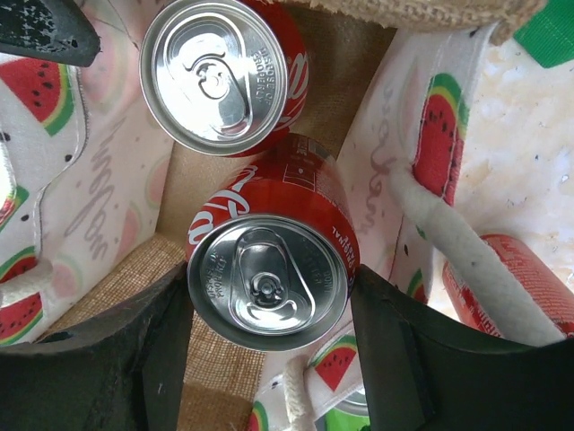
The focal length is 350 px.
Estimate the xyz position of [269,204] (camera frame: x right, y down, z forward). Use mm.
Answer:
(-5, -4, 111)

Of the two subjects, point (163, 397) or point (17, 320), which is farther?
point (17, 320)

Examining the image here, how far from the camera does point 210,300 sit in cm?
12.3

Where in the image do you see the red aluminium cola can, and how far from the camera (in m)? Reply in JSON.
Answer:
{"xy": [270, 260], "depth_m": 0.113}

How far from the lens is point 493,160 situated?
238 mm

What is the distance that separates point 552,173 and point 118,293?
0.978 feet

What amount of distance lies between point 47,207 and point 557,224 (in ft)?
1.04

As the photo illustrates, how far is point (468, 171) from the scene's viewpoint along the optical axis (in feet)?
0.80

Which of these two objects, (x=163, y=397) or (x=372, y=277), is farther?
(x=372, y=277)

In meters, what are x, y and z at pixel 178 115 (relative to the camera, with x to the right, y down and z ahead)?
(-0.041, -0.039, 0.133)

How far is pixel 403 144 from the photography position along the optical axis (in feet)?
0.41

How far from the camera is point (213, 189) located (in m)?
0.27

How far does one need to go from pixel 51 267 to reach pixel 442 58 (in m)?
0.18

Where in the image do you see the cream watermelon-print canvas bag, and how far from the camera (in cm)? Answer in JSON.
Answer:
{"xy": [108, 206], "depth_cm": 20.5}

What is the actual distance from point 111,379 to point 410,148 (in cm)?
10.7

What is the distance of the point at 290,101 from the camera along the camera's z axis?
0.427 feet

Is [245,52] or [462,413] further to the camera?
[245,52]

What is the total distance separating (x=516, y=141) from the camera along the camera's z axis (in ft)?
0.76

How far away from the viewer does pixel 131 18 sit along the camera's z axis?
4.75 inches
